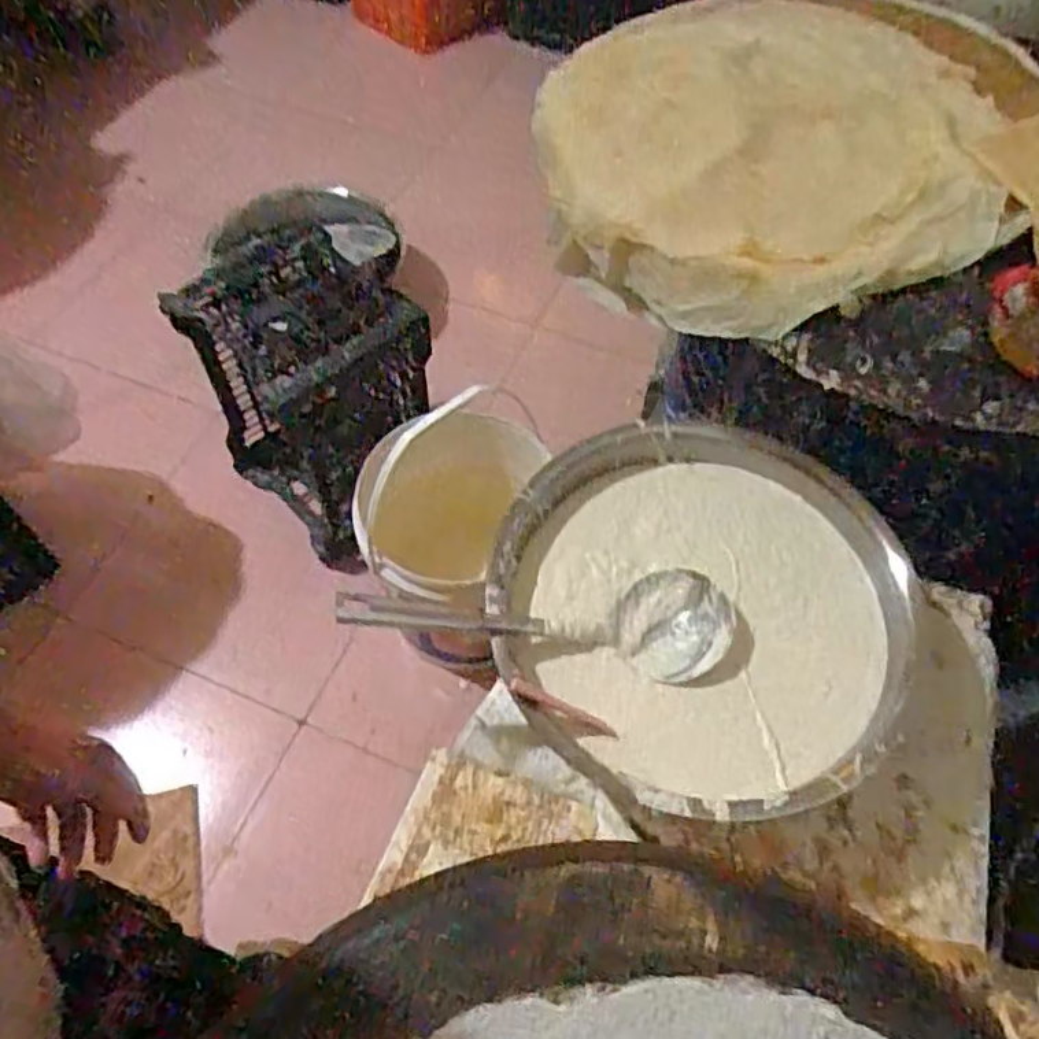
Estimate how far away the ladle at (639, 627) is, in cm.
76.5
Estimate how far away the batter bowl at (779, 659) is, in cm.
80.2
